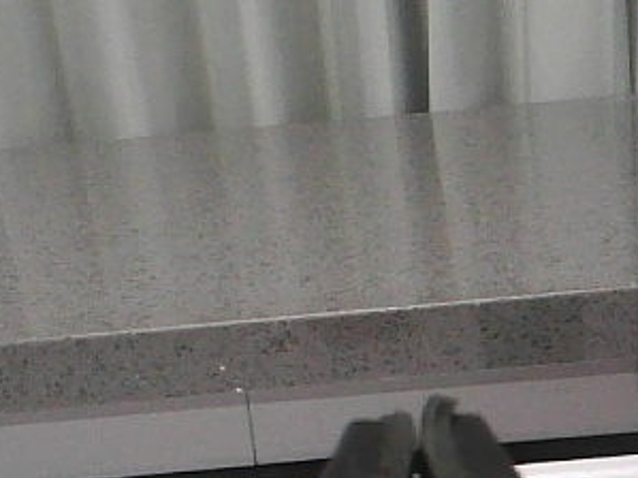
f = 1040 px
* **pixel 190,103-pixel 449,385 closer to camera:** pixel 449,385
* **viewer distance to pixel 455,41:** 1110 millimetres
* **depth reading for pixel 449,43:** 1106 millimetres
